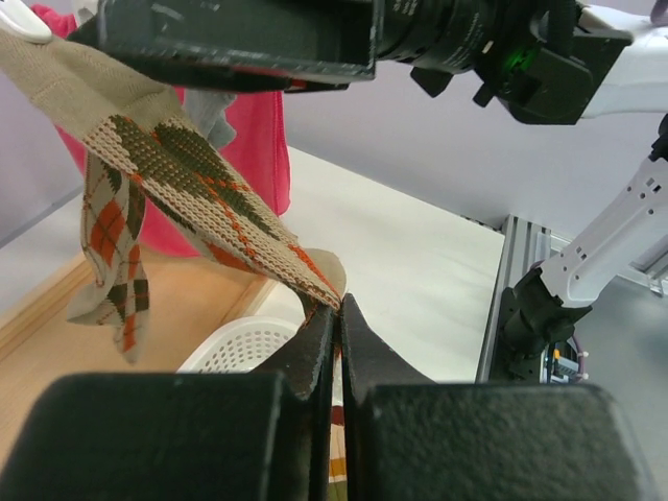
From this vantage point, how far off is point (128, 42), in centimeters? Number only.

10.9

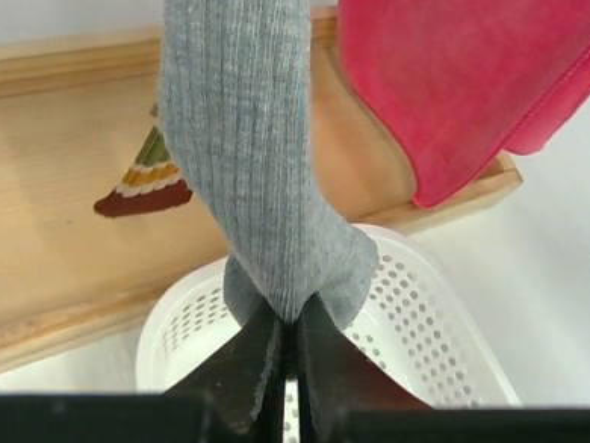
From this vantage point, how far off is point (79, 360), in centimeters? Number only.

42.0

